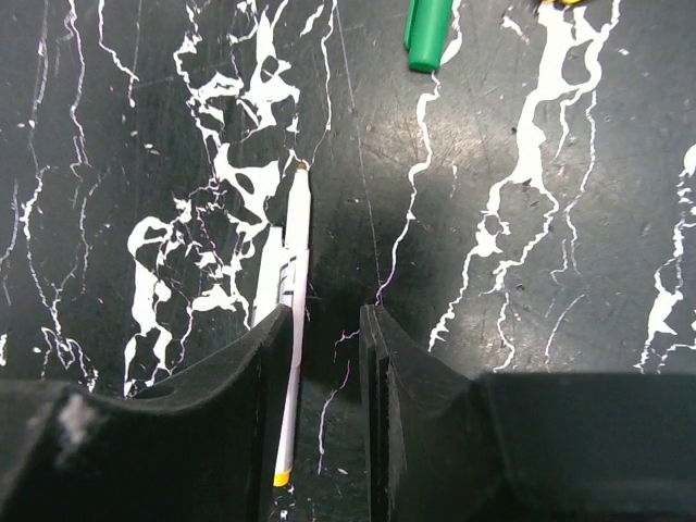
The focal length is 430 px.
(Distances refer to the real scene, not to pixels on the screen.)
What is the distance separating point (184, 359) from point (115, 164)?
0.281 ft

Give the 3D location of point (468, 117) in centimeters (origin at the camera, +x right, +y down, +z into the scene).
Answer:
(4.2, -5.1, 14.8)

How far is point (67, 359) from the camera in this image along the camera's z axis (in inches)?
7.61

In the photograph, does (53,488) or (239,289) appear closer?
(53,488)

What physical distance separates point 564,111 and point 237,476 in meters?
0.145

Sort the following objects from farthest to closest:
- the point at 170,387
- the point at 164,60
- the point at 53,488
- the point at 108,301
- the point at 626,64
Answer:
the point at 108,301, the point at 164,60, the point at 626,64, the point at 170,387, the point at 53,488

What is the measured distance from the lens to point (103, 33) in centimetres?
16.5

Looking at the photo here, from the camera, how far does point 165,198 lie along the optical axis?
172mm

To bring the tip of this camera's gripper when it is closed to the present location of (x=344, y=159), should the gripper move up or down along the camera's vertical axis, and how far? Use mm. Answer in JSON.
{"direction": "up", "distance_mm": 56}

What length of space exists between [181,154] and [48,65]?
0.219 feet

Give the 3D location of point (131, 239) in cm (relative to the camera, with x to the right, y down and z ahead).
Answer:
(-9.1, -1.1, 17.8)

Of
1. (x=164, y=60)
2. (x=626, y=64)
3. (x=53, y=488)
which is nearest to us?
(x=53, y=488)

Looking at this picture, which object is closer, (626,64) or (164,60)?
(626,64)

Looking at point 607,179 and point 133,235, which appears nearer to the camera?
point 607,179

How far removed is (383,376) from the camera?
0.275 feet

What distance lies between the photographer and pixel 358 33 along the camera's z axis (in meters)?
0.150

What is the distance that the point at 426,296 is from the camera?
0.529ft

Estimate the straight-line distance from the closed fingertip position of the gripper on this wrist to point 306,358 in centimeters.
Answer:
3.3

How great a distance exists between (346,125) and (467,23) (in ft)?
0.173

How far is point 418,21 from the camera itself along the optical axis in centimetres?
13.8

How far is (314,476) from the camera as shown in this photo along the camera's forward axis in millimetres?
182

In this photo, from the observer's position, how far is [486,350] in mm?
161

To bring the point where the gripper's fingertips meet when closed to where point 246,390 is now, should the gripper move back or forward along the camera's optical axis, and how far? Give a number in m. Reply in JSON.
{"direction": "back", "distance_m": 0.074}

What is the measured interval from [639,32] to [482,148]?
59 millimetres

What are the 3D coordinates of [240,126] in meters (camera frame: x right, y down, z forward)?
(-0.041, -0.053, 0.162)

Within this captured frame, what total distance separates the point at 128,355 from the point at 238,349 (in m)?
0.116

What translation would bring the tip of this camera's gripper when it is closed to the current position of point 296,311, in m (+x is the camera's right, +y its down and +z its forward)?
(-0.012, 0.001, 0.015)
